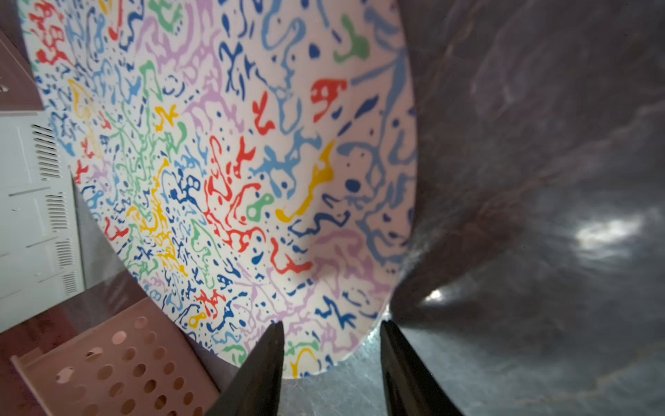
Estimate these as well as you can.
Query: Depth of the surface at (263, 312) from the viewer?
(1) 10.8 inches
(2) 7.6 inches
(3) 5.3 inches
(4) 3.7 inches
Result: (3) 5.3 inches
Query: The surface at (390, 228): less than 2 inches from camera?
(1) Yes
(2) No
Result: (2) No
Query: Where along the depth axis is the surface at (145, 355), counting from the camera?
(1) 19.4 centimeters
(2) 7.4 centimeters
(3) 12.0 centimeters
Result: (1) 19.4 centimeters
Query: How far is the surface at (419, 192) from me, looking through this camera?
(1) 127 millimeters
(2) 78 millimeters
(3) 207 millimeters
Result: (2) 78 millimeters
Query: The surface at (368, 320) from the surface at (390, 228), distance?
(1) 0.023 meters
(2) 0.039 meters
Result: (2) 0.039 meters
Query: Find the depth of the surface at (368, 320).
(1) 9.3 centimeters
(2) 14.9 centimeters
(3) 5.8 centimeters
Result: (1) 9.3 centimeters
